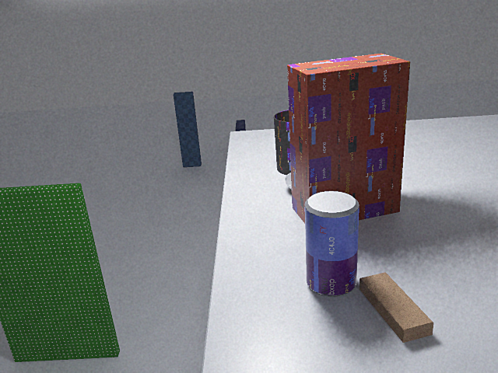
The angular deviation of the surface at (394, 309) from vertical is 90 deg.
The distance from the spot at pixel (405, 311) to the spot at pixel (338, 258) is 4 inches.
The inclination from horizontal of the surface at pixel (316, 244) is 90 deg.
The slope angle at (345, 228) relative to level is 90 deg.
